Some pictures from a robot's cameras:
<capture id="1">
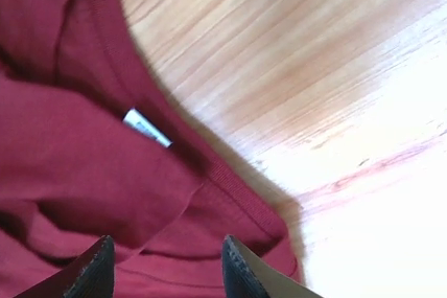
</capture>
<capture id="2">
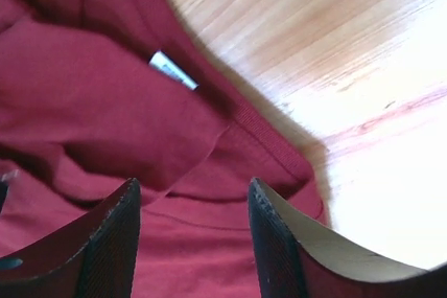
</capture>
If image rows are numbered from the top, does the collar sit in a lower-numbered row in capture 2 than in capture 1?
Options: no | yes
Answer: yes
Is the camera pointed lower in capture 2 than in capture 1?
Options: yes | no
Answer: yes
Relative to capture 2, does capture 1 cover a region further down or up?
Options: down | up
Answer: up
